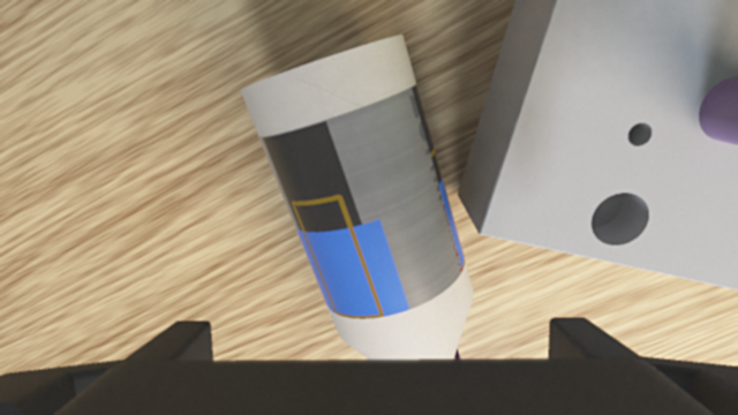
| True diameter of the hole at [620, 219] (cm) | 1.8 centimeters |
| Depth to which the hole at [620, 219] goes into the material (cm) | 1.6 centimeters |
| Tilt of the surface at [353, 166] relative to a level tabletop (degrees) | 5 degrees |
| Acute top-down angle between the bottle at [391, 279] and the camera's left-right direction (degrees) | 72 degrees |
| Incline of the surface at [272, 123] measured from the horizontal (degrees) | 38 degrees |
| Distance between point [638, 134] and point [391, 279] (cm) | 8.8 centimeters |
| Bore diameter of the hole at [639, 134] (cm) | 0.7 centimeters |
